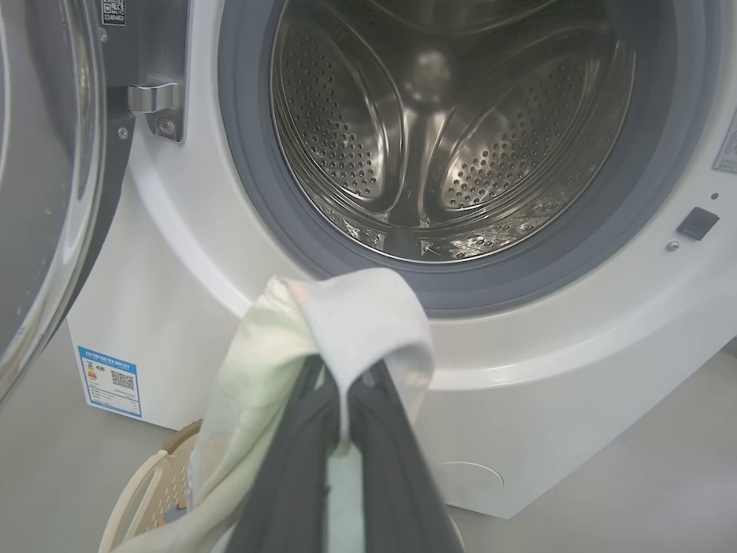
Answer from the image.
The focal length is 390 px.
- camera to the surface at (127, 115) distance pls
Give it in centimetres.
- 22.9 cm
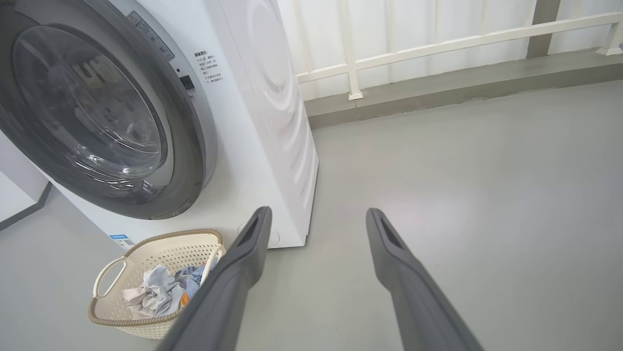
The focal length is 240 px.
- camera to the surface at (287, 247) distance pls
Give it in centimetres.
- 64.8 cm
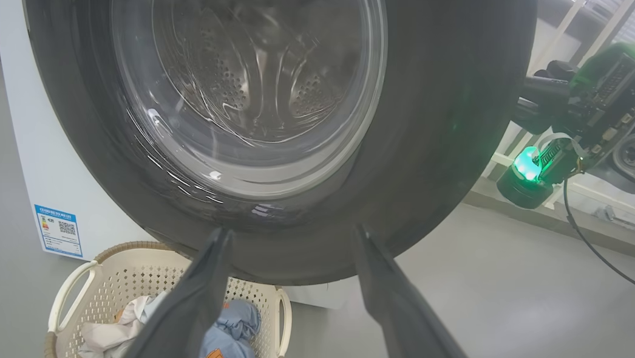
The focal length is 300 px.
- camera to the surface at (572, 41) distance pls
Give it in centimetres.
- 112.8 cm
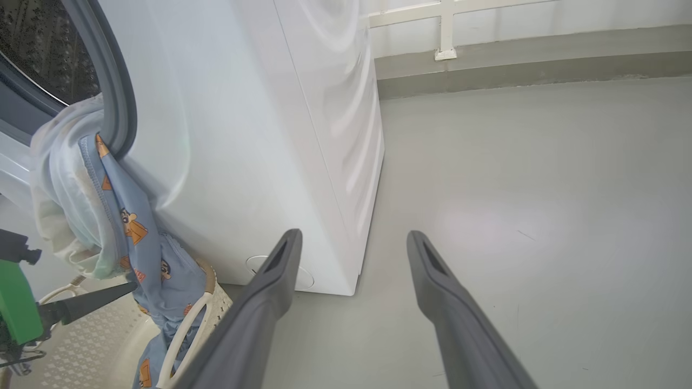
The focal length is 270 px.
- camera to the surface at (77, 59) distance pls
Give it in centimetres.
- 47.5 cm
